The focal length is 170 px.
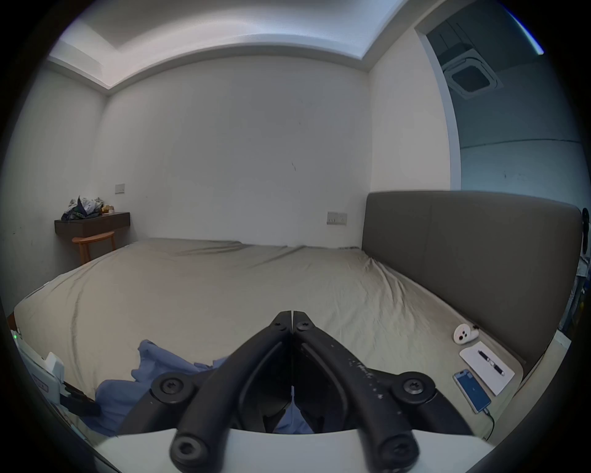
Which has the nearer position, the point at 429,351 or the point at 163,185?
the point at 429,351

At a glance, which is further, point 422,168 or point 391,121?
point 391,121

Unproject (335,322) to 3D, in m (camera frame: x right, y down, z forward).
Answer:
(0.126, 0.276, 0.511)

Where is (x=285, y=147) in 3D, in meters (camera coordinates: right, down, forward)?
(-0.082, -0.719, 1.278)

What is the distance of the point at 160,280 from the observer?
0.623 m

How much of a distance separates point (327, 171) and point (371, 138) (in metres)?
0.559

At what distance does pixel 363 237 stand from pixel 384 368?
1.221m

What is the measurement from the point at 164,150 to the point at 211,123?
0.497 metres

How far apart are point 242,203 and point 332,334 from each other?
3.823ft

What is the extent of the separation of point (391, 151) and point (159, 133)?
6.570ft

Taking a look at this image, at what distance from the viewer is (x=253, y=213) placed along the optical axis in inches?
53.37

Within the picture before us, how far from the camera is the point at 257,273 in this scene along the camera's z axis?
0.850 m

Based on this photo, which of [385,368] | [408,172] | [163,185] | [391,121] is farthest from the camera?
[163,185]

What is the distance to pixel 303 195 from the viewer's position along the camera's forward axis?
1.372 meters

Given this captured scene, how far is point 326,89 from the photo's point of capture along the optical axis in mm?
1197

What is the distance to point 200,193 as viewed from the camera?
1.270 metres

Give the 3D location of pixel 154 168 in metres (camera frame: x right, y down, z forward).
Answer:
(-1.286, -0.621, 1.162)

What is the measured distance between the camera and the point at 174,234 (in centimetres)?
130.6

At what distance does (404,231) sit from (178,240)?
166.0 cm

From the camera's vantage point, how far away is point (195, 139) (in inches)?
46.04

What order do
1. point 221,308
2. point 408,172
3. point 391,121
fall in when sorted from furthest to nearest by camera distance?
point 391,121, point 408,172, point 221,308

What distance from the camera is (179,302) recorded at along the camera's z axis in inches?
20.09

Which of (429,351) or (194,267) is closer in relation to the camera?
(429,351)
